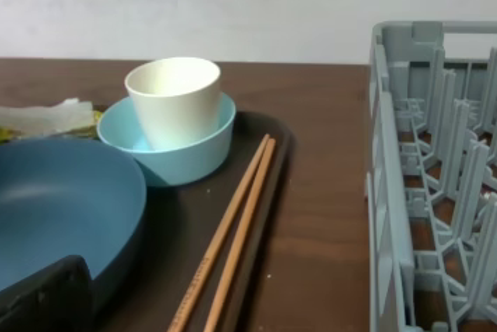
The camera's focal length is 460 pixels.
**Find the depth of the bowl at (177, 166).
[A] 61 cm
[B] 37 cm**
[B]

**Measure the sideways offset of the bowl at (177, 166) from the jaws.
[A] left 11 cm
[B] right 11 cm**
[A]

